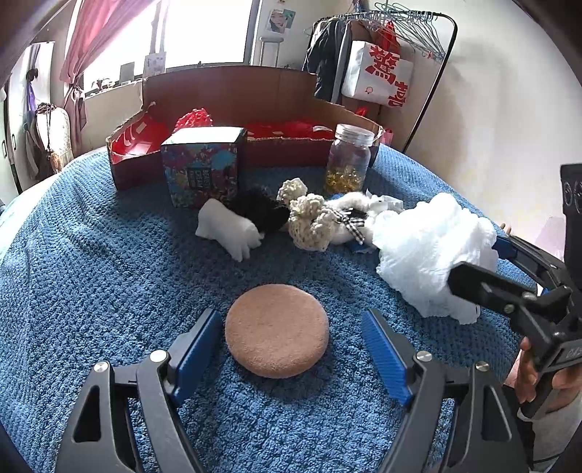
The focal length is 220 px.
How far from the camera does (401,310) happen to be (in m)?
0.14

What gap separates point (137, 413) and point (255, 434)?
2.36 inches

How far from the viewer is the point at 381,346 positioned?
3.42 inches

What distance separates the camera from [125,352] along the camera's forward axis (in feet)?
0.29

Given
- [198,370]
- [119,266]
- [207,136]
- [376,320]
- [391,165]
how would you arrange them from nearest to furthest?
1. [198,370]
2. [376,320]
3. [119,266]
4. [207,136]
5. [391,165]

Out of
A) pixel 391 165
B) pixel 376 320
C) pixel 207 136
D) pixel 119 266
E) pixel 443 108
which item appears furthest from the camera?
pixel 443 108

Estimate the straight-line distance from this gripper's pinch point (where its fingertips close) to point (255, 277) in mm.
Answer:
32

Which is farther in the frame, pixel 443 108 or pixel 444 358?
pixel 443 108

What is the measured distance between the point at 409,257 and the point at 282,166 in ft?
0.67

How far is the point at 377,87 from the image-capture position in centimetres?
80.6

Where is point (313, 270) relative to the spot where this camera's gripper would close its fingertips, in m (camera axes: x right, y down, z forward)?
(0.015, -0.023, 0.022)

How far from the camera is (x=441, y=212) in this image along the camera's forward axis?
0.375 feet

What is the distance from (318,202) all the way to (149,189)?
18.3 cm

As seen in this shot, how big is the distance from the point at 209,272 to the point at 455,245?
15.2 cm

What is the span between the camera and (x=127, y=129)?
0.21 meters

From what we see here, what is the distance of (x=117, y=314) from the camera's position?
0.339ft

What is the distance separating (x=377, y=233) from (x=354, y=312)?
5.6 centimetres

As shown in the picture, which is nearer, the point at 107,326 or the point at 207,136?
the point at 107,326

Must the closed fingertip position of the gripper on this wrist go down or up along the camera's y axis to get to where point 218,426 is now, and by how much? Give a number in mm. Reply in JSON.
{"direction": "down", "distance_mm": 44}

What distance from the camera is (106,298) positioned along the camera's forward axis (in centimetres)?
10.7

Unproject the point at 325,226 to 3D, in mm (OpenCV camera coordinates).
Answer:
(23, -18, 150)

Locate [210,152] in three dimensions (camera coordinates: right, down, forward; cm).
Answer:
(-6.3, -7.8, 15.3)

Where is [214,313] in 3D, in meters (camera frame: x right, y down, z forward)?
(-0.039, 0.030, 0.106)

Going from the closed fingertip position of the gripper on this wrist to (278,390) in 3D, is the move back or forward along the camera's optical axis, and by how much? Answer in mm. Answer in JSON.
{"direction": "back", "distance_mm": 38}

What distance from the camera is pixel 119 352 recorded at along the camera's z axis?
0.09 m

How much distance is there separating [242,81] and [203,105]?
95 millimetres
